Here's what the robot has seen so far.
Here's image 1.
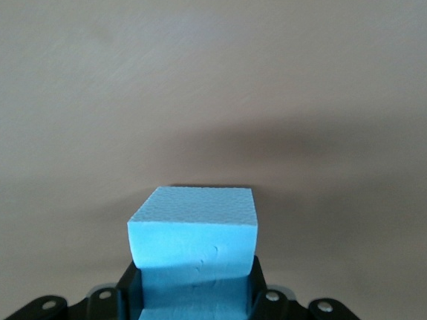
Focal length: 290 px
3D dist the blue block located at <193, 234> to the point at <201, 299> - 35 mm
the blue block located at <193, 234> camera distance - 133 mm
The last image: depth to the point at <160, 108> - 186 mm
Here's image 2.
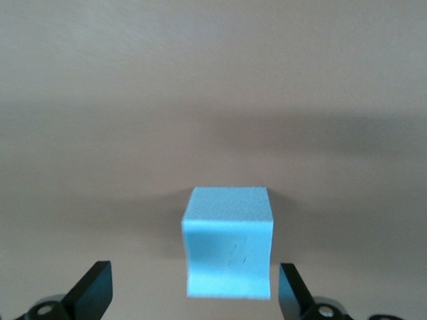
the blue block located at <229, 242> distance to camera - 188 mm
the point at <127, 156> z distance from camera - 241 mm
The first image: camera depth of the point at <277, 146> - 190 mm
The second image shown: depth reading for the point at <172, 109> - 227 mm
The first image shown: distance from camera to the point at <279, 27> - 175 mm
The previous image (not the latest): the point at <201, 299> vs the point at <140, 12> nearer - The point at <201, 299>
